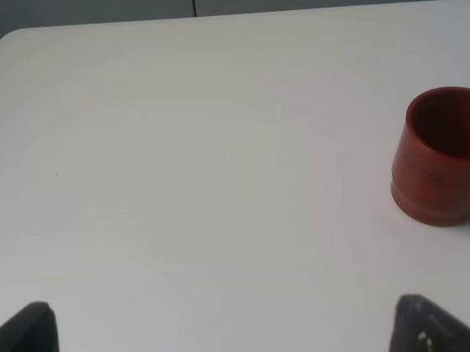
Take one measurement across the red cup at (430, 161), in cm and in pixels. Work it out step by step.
Physical span: about 11.1 cm
Opposite edges: (430, 90), (430, 224)
Span in the image = 224 - 90 = 134 px
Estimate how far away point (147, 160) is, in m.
0.51
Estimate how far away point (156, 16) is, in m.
0.82
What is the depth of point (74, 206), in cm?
47.9
